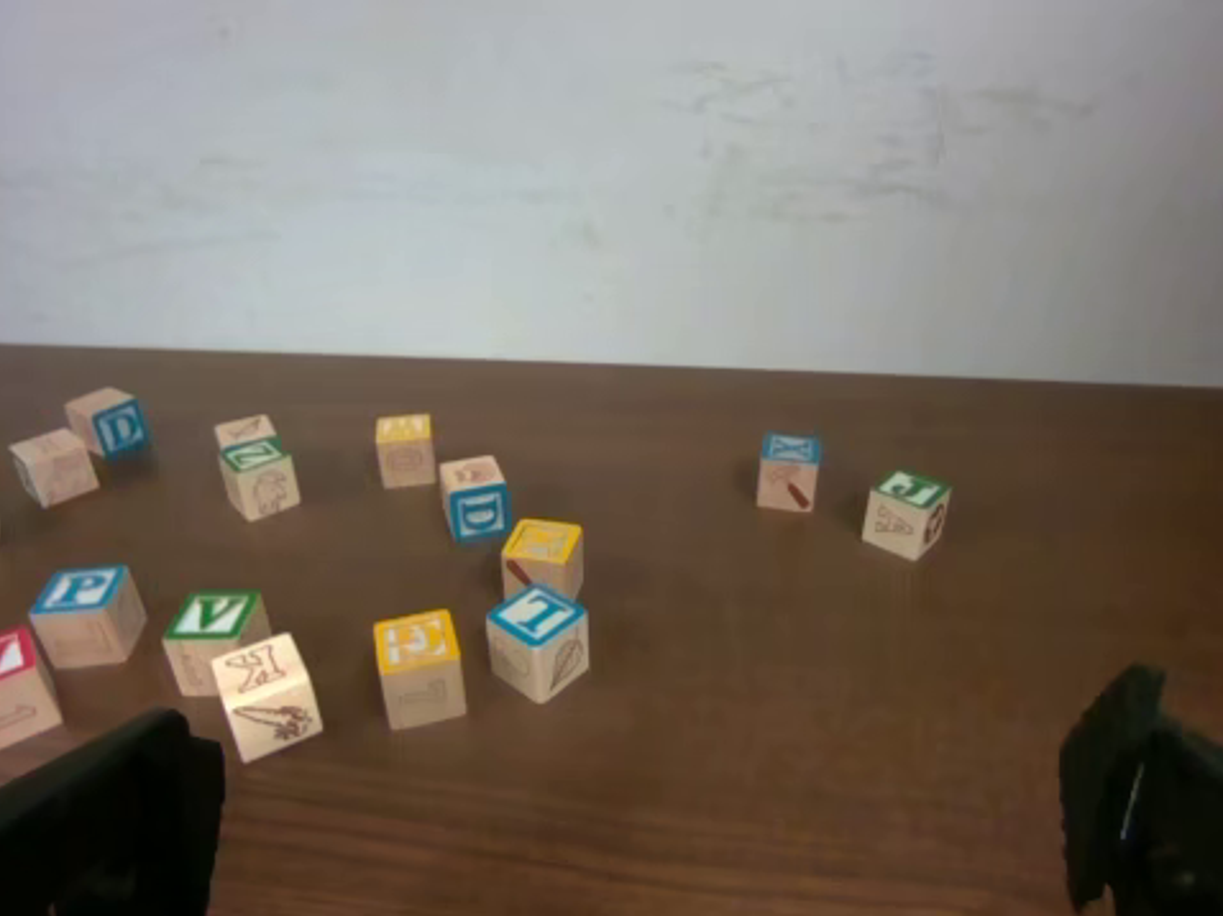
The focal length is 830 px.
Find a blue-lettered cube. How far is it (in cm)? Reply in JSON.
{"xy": [88, 615], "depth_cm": 34.3}
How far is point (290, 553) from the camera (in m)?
0.427
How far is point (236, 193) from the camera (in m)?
0.611
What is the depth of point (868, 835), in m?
0.279
